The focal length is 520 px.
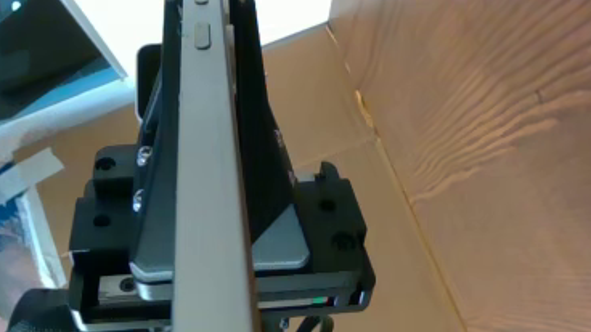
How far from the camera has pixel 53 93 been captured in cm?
79.0

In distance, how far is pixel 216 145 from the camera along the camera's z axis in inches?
3.69

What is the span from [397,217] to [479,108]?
352 mm

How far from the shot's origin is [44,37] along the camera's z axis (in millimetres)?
673

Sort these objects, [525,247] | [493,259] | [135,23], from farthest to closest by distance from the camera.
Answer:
[135,23] → [493,259] → [525,247]

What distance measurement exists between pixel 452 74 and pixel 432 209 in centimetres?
25.3

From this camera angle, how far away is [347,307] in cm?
17.2

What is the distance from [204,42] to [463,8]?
424 mm

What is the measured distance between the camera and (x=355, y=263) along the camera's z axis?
0.17 metres

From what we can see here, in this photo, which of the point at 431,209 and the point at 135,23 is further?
the point at 431,209

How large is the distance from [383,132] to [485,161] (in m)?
0.31

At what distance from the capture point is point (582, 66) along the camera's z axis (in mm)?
378

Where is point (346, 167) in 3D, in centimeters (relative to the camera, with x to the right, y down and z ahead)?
(7.8, 0.3, 87.2)

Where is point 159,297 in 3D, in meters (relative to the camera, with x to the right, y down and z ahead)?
(-0.039, 0.038, 0.146)

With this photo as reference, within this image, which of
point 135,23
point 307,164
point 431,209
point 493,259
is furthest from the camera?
point 307,164

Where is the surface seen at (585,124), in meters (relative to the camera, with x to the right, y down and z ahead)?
(0.197, -0.028, 0.398)

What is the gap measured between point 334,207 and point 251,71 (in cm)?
7.5

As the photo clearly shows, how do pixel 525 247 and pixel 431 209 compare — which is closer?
pixel 525 247

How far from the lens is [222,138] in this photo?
9.5 centimetres

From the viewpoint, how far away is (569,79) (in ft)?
1.30

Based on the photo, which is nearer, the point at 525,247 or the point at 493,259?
the point at 525,247

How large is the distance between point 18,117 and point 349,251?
0.79 m

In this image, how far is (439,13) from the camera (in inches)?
21.11
